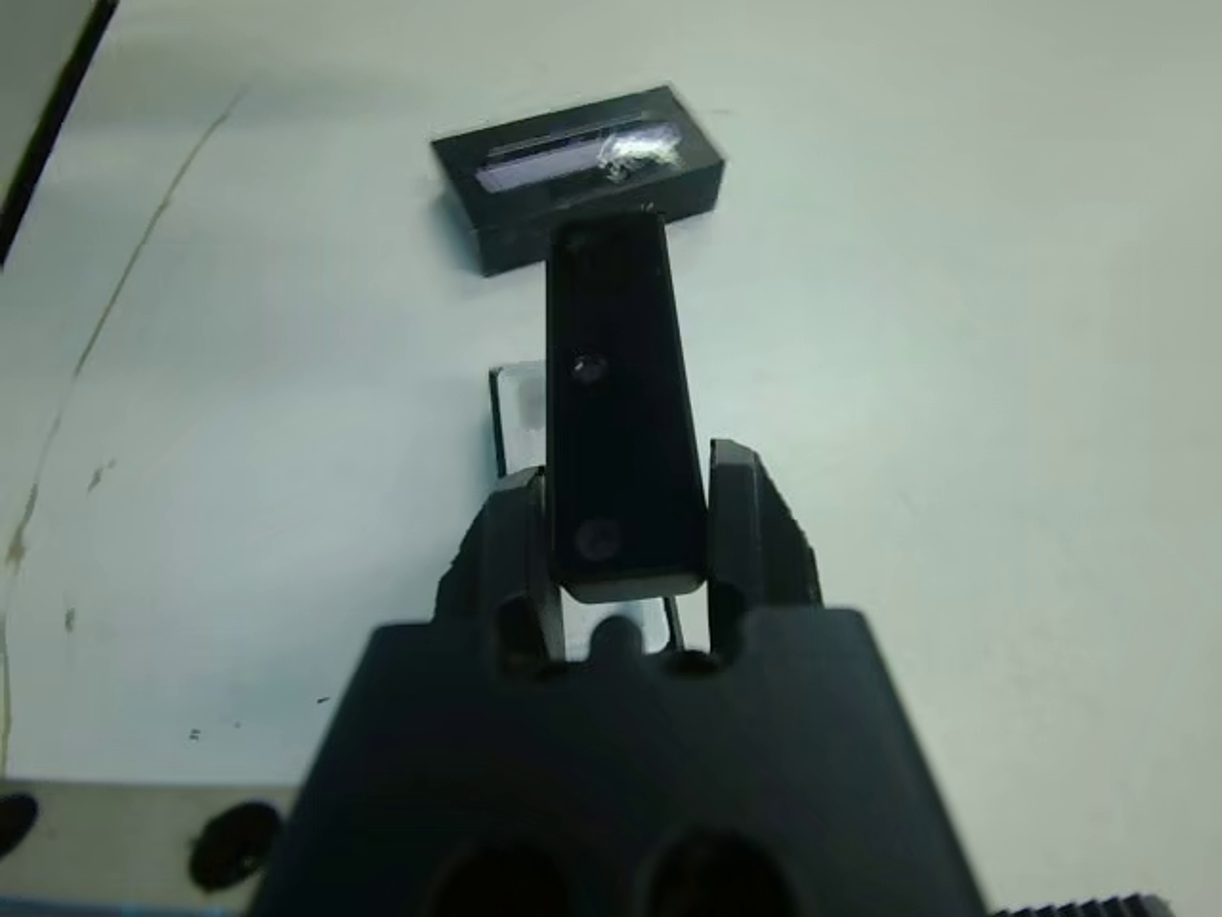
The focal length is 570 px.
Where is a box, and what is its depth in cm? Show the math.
Pixel: (621, 153)
Edge pixels: (455, 210), (706, 136)
Size in the image = √((706 - 455)² + (210 - 136)²) = 262 px
Physical size ≈ 11.1 cm
Depth = focal length · physical size / size in the image = 570 · 11.1 / 262 = 24.1 cm
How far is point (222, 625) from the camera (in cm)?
17.9
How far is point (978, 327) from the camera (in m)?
0.247
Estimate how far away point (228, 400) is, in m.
0.207
